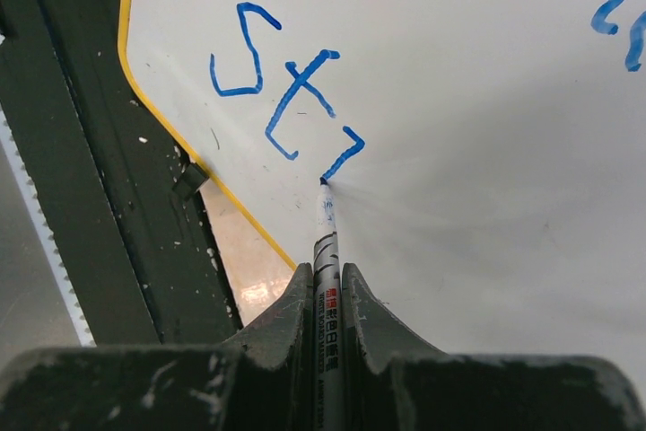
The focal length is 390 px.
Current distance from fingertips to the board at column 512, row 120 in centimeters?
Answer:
8.2 cm.
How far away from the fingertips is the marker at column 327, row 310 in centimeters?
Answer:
I'd put it at 4.5 cm.
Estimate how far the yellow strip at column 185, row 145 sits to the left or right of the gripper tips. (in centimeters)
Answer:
9.6 cm left.
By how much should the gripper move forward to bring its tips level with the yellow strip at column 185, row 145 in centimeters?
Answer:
Roughly 11.3 cm.
